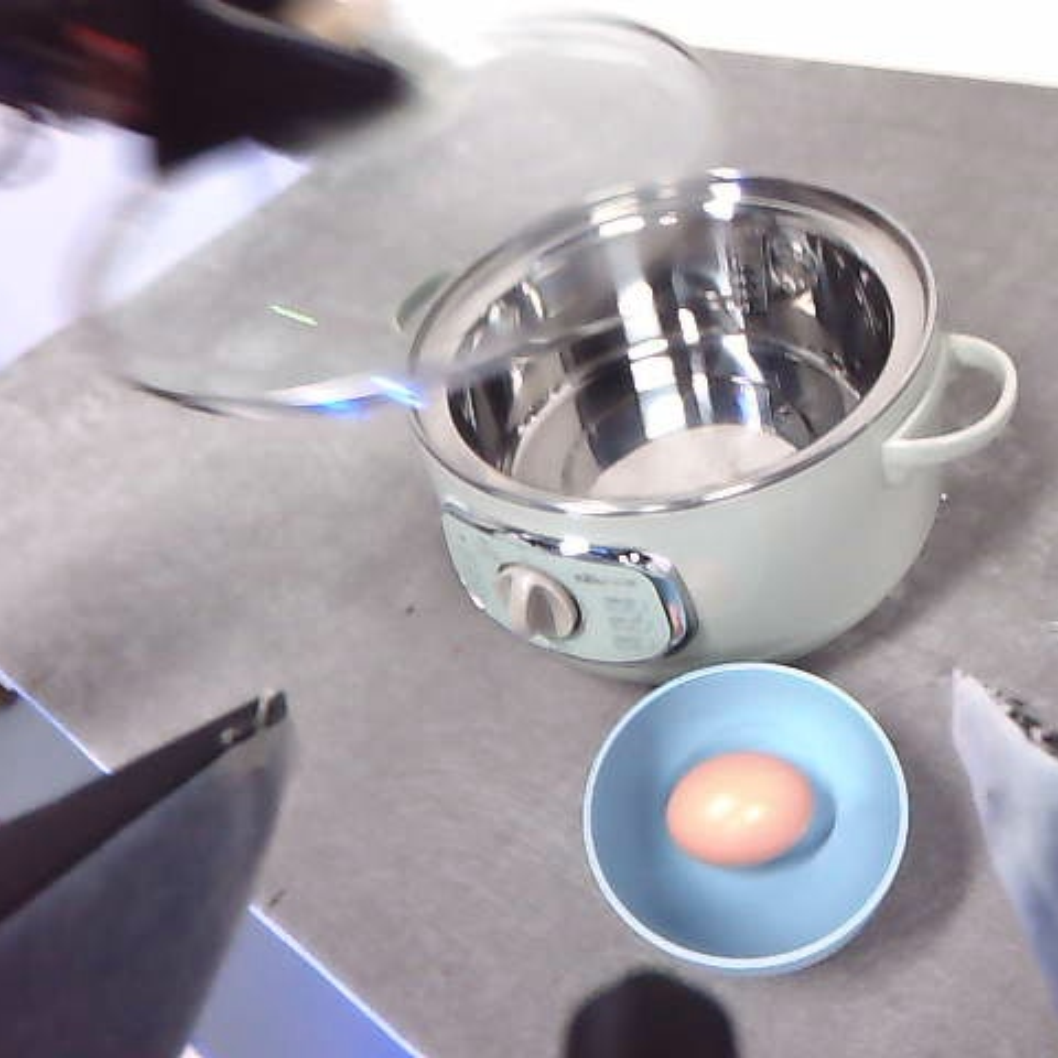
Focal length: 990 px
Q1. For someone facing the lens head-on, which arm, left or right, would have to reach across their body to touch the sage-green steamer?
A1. Right

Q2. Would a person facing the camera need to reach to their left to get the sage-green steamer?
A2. Yes

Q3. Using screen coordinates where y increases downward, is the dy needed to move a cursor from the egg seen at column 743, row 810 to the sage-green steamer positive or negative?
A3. Negative

